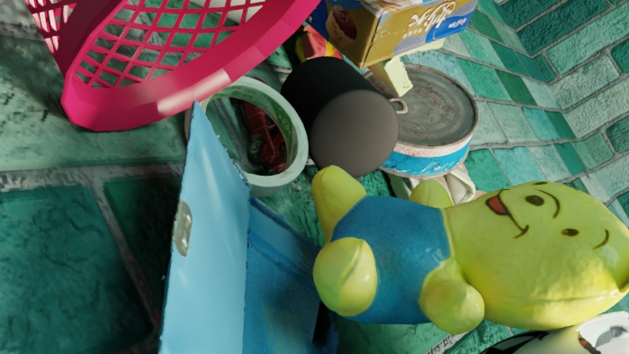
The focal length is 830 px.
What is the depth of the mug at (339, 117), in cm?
70.0
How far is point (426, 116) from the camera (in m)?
0.824
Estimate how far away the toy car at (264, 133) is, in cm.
66.0
